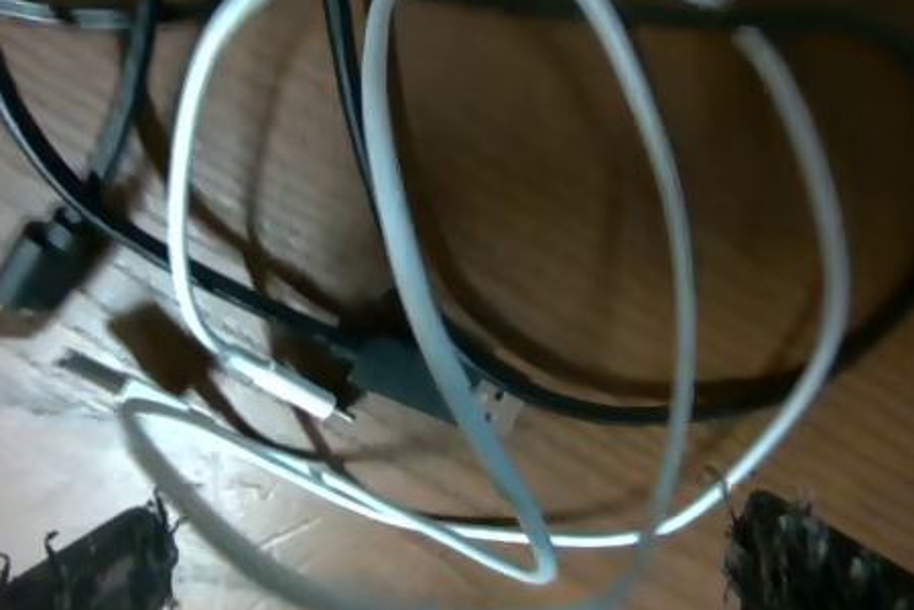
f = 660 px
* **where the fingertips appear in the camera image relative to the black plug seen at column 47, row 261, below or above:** below
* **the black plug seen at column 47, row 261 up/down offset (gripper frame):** 26 millimetres up
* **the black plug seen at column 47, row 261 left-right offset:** 82 millimetres left
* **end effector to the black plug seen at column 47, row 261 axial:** 59 millimetres
